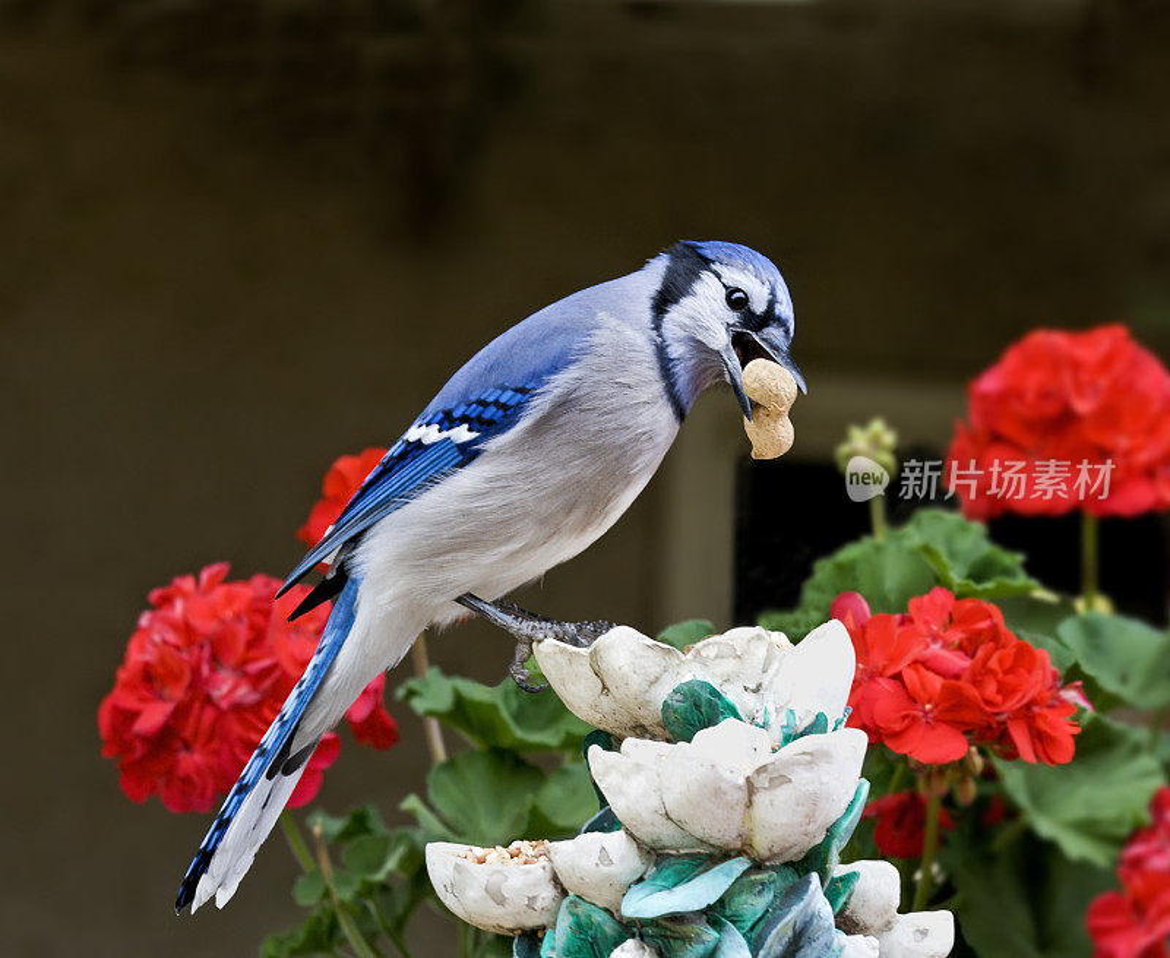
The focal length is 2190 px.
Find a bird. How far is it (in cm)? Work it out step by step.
Location: (503, 493)
Edge pixels: (176, 909), (743, 247)
Size in the image = sqrt((743 - 176)**2 + (909 - 247)**2) = 872 px
True size ~ 27.7 cm
Depth = focal length * true size / size in the image = 2190 * 27.7 / 872 = 69.6 cm
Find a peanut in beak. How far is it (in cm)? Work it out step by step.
Location: (770, 408)
Edge pixels: (767, 360), (771, 458)
Size in the image = sqrt((771 - 767)**2 + (458 - 360)**2) = 98 px
True size ~ 3.1 cm
Depth = focal length * true size / size in the image = 2190 * 3.1 / 98 = 69.3 cm
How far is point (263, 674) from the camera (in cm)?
78.6
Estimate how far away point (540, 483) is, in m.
0.692
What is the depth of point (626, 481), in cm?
69.4
